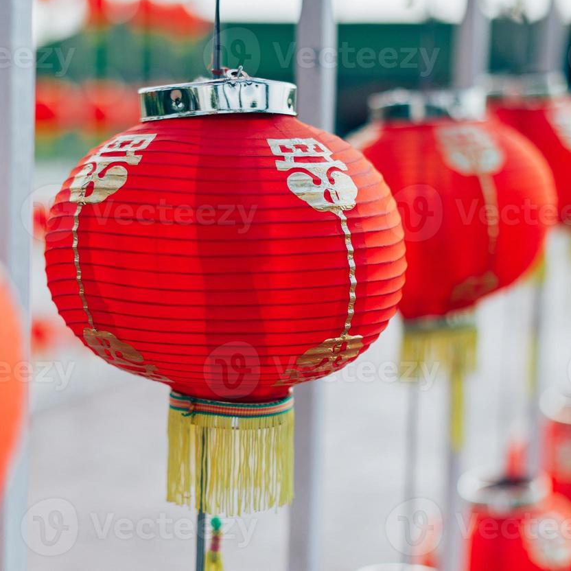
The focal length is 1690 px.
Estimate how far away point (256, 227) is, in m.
1.30
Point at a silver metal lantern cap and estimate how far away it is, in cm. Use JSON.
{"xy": [219, 97], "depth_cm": 135.8}
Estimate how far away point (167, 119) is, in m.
1.38
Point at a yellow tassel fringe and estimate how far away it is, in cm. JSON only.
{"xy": [231, 461], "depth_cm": 144.0}
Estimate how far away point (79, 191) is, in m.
1.35
